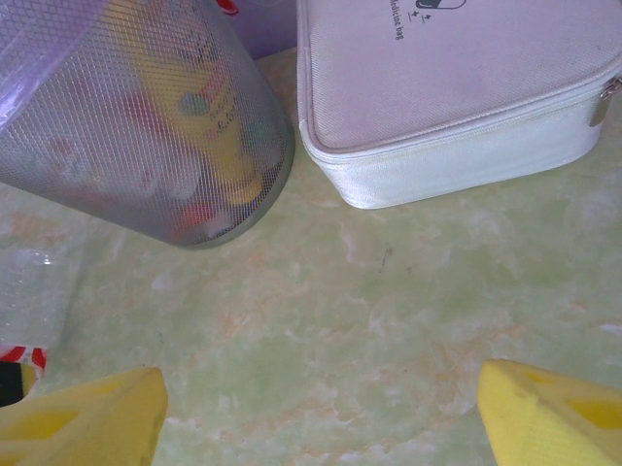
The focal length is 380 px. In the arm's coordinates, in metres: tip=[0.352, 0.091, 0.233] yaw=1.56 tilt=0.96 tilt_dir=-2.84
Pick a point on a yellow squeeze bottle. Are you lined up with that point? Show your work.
Yellow squeeze bottle: pixel (209, 116)
Going straight down, the gripper lands at: (445, 404)
Error right in the image: about -0.118 m
Error up in the image: about 0.196 m
Image right, in the arm's axes = (cos(yaw), sin(yaw)) = (cos(1.56), sin(1.56)) = (0.011, 1.000)
Image up, in the arm's axes = (-sin(yaw), cos(yaw)) = (-1.000, 0.011)
Move = error right * image right + error up * image up = -0.118 * (0.011, 1.000) + 0.196 * (-1.000, 0.011) = (-0.197, -0.116) m
New position = tip + move = (0.352, 0.091) + (-0.197, -0.116) = (0.155, -0.025) m
Length of the move = sqrt((-0.197)^2 + (-0.116)^2) = 0.229 m
Lined up (within 0.02 m)? 0.229 >= 0.02, so no
